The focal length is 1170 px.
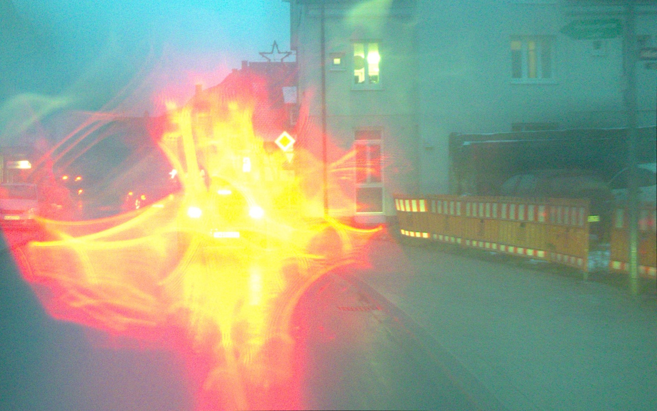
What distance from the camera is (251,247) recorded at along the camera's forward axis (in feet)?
75.6

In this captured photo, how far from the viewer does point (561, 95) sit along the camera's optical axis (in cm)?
3506

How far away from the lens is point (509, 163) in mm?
29893

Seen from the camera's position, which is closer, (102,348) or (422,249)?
(102,348)

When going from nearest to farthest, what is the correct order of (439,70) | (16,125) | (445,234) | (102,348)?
(102,348)
(445,234)
(439,70)
(16,125)

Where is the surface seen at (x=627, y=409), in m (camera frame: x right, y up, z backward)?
(1.92, -1.32, -7.50)

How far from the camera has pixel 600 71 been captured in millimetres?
35311

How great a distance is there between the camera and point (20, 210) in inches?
1515

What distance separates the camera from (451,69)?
34556mm

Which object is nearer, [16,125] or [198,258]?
[198,258]

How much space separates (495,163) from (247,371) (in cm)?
2142

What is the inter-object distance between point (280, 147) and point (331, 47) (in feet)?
34.0

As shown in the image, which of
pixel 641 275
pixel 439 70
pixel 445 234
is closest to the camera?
pixel 641 275

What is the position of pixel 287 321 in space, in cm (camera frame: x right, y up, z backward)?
(-147, -455, -4496)

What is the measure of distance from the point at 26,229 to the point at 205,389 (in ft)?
103

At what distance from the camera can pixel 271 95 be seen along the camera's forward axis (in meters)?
44.8

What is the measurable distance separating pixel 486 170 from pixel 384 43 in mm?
8694

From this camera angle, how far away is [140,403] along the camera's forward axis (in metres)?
7.94

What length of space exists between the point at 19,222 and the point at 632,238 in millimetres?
27013

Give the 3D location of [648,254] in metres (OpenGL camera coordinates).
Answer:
(3.96, -0.65, -14.42)

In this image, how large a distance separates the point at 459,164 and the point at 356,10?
547 centimetres

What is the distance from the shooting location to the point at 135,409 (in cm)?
774

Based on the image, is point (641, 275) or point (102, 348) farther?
point (641, 275)
